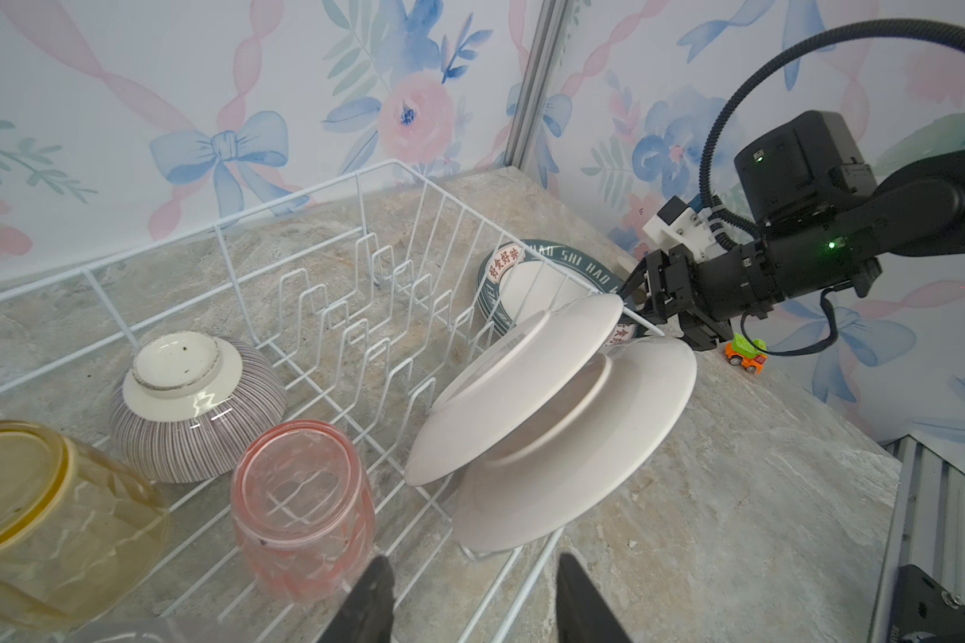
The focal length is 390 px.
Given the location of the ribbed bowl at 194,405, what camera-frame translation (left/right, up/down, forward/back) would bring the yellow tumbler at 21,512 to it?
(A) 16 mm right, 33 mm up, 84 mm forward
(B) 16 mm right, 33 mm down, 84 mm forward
(A)
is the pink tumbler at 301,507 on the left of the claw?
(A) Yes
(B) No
(A)
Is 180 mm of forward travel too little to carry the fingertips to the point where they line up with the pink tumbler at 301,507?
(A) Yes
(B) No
(B)
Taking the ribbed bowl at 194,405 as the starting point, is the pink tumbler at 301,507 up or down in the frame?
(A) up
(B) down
(B)
